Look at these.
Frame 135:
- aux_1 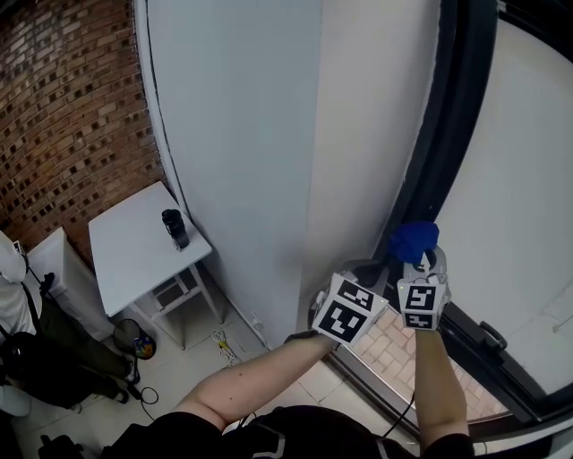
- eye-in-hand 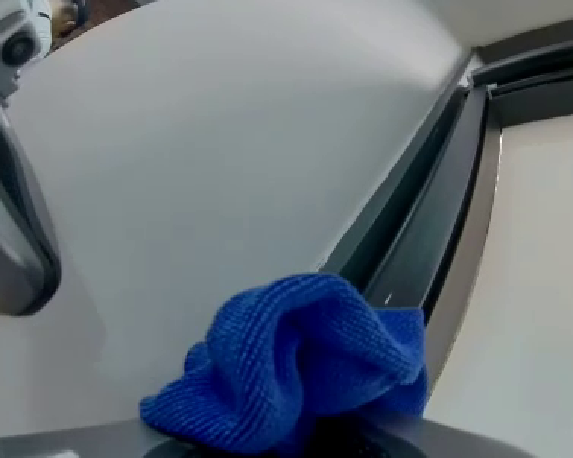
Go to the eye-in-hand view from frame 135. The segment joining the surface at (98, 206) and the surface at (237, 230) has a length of 3.9 inches.
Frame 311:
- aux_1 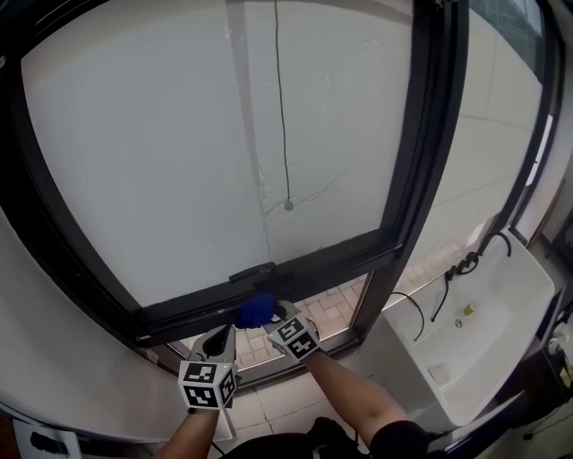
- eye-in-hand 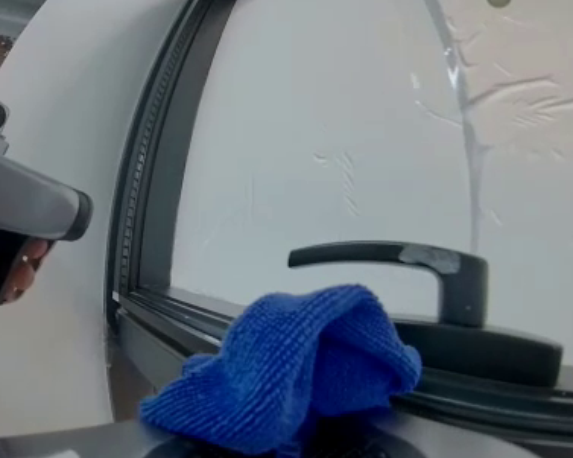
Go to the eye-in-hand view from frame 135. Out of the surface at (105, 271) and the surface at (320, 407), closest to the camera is the surface at (320, 407).
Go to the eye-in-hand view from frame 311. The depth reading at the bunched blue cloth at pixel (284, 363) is 2.3 inches.
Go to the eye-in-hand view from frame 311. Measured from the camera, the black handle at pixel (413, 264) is 4.5 inches away.
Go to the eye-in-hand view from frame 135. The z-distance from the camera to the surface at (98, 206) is 5.1 inches.
